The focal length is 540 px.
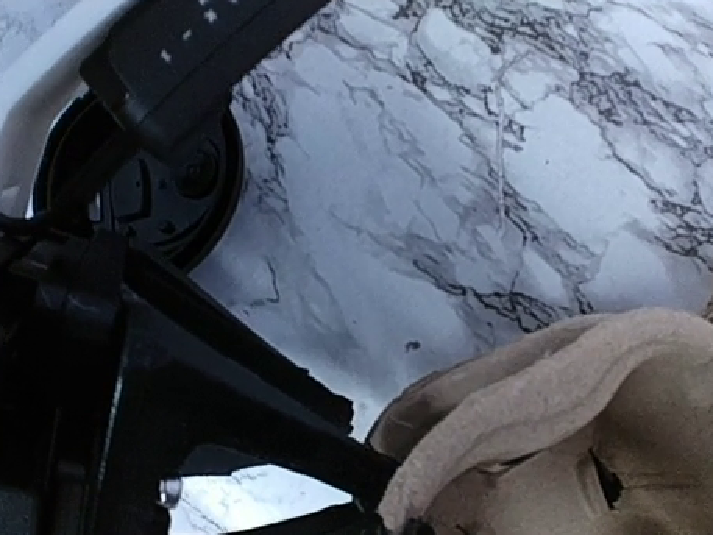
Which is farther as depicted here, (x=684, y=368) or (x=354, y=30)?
(x=354, y=30)

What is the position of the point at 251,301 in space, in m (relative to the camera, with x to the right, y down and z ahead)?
(-0.038, 0.012, 0.195)

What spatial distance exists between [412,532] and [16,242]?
8.6cm

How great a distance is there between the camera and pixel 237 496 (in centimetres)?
18.6

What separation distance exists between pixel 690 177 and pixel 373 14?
0.142m

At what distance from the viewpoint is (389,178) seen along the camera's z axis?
19.4 centimetres

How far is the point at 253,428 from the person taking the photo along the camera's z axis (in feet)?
0.282

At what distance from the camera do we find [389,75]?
0.200 meters

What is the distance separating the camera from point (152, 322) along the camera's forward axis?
0.260 feet

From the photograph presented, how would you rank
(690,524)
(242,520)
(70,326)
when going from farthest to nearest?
(242,520) → (690,524) → (70,326)

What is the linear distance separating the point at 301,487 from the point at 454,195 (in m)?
0.119

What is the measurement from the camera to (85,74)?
80 mm

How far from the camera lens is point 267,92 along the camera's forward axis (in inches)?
8.12

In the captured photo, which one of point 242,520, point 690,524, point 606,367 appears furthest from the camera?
point 242,520

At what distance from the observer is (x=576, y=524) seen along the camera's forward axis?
0.150m

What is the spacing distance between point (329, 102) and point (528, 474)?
0.495 feet

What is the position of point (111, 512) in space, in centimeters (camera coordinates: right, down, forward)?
(-3.8, 3.7, 7.1)

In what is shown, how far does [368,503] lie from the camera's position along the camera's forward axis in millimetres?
110

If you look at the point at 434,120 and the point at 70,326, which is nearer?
the point at 70,326

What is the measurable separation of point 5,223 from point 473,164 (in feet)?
0.503

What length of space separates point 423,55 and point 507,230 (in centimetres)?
7.6

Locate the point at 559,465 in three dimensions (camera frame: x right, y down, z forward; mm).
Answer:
(63, 63, 154)

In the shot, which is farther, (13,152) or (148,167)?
(148,167)
